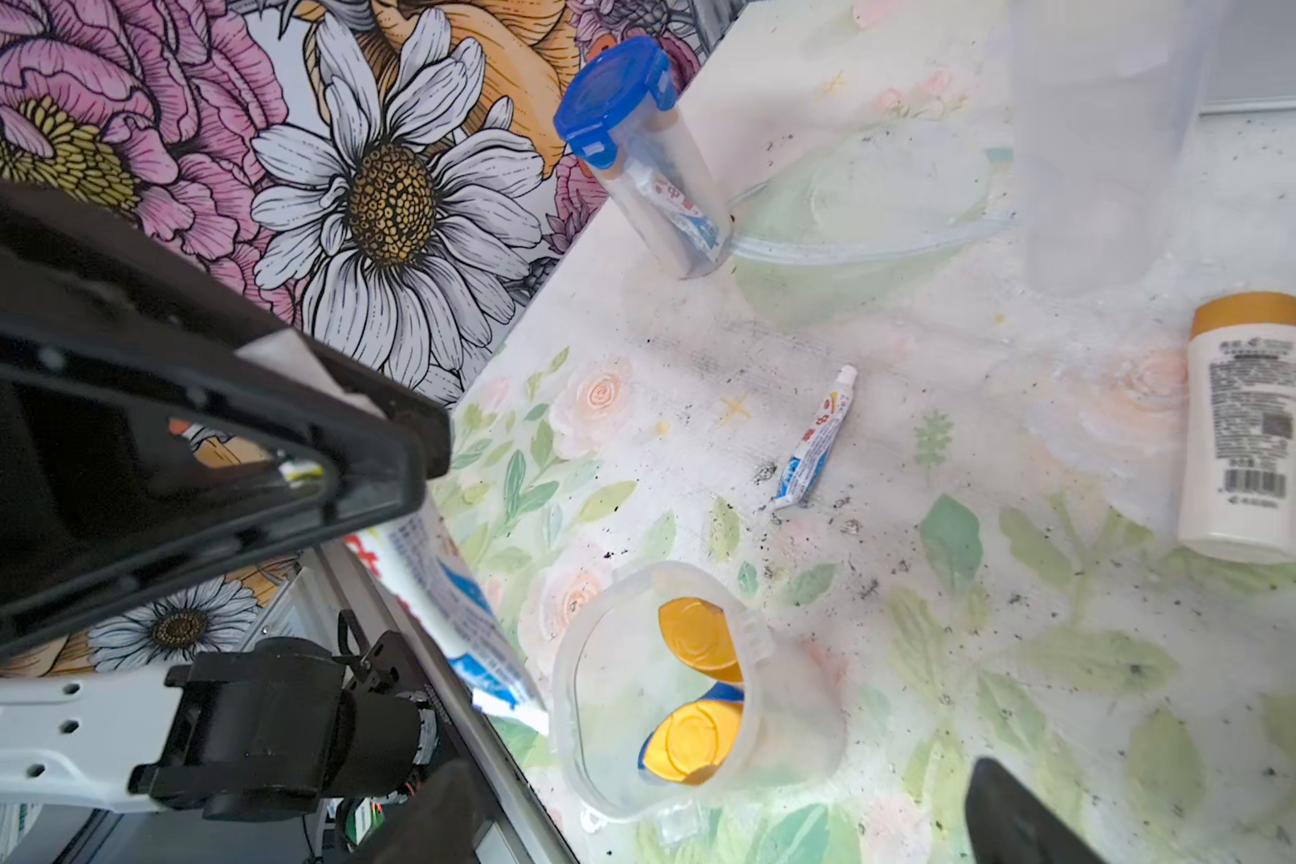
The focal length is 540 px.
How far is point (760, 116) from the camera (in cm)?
52.4
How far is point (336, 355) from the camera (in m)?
0.111
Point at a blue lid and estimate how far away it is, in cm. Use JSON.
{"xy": [631, 71], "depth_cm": 35.5}
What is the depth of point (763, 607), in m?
0.324
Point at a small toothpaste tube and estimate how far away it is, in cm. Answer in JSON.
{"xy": [808, 459], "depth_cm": 33.2}
